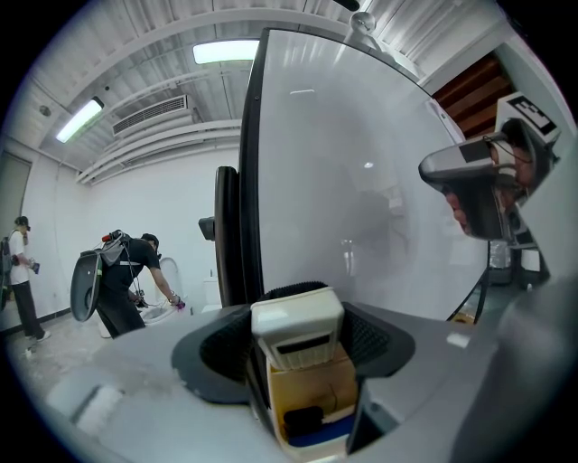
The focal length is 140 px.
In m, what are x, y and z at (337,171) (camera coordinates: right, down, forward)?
(0.054, -0.074, 0.153)

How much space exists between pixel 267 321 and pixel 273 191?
0.114 metres

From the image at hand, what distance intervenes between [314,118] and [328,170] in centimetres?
8.3

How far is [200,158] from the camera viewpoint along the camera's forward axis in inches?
68.85

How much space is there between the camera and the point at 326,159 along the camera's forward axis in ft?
0.495

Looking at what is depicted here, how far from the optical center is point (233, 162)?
1.782m

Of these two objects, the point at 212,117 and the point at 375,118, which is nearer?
the point at 375,118

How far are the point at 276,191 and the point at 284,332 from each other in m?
0.121

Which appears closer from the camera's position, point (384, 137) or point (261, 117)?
point (261, 117)

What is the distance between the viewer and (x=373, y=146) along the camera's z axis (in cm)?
17.1

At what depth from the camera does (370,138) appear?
172mm

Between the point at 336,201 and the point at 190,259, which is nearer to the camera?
the point at 336,201

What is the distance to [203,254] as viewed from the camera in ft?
5.608

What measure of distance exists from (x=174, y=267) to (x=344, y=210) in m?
2.402

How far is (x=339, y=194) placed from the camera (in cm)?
15.0

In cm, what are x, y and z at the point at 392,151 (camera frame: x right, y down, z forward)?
(16.9, -13.8, 18.0)

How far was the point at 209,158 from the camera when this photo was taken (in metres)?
1.761

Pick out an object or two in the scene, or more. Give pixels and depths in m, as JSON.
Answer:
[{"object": "eraser", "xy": [297, 330], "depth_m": 0.065}]
